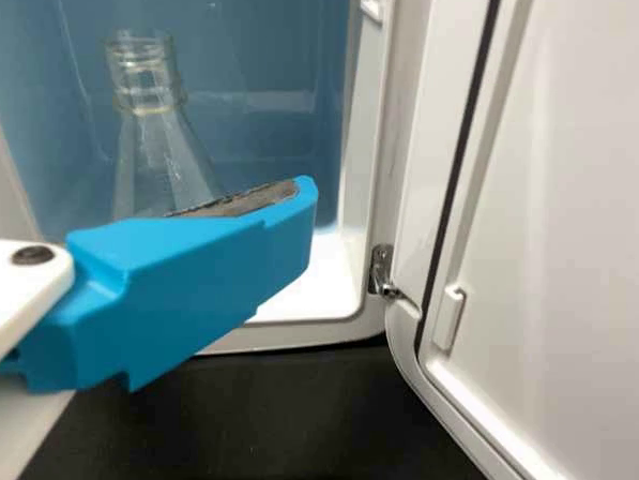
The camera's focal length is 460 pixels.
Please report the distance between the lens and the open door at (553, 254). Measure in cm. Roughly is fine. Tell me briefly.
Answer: The open door at (553, 254) sits 16 cm from the camera.
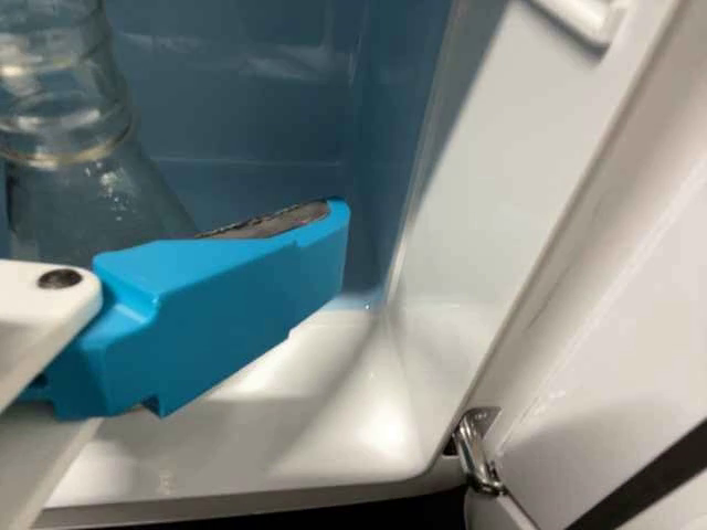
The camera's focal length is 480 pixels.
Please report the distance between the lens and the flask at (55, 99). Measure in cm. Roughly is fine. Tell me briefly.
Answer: The flask at (55, 99) sits 11 cm from the camera.
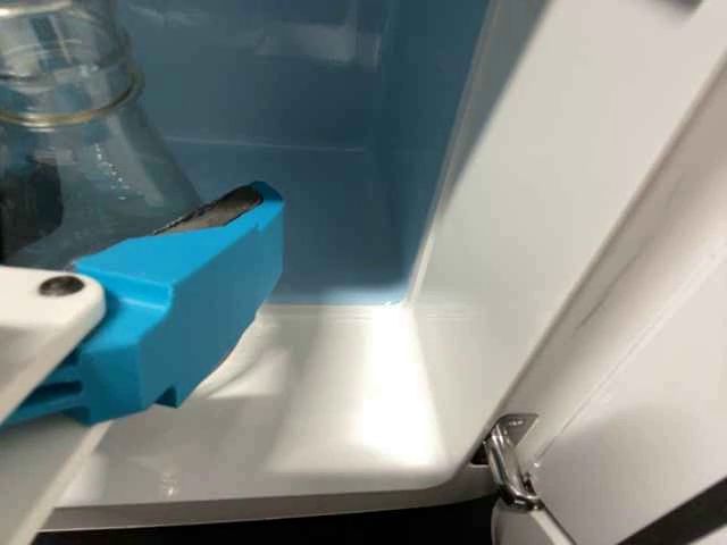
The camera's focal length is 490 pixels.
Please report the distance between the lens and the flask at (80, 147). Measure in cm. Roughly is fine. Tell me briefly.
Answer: The flask at (80, 147) sits 12 cm from the camera.
